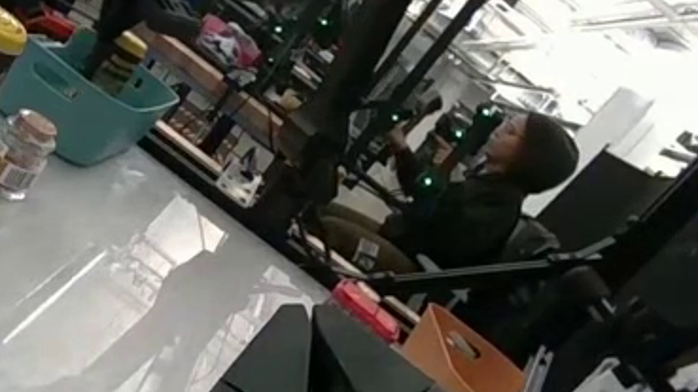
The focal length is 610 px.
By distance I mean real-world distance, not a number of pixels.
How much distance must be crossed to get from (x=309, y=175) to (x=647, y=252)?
0.413m

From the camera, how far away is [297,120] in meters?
0.729

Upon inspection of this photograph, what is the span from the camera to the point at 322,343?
8.8 centimetres

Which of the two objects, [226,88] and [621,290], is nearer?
[621,290]

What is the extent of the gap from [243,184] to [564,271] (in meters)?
0.422

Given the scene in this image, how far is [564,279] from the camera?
79.6 cm

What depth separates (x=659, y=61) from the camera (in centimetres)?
426.0

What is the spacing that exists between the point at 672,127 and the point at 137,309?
422.4cm

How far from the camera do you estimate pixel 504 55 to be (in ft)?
15.040

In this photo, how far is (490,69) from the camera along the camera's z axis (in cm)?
461.5

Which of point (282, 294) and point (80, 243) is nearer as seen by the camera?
point (80, 243)

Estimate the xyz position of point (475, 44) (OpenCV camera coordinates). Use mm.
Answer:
(884, -1080, 4640)

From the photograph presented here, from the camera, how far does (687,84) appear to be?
4.115 m

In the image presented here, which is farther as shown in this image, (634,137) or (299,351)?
(634,137)

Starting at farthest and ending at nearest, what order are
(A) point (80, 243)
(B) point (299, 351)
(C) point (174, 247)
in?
(C) point (174, 247) → (A) point (80, 243) → (B) point (299, 351)

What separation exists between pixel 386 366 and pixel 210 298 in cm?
46.6

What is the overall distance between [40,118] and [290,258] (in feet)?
1.294

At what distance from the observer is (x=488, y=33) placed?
4612 millimetres

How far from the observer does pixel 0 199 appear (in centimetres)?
41.8

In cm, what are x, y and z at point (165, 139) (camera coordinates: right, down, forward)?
(-24.6, -7.6, 79.9)

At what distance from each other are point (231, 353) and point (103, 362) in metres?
0.135

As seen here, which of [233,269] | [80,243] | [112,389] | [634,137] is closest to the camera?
[112,389]

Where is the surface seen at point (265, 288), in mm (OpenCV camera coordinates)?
(-87, 96, 629)
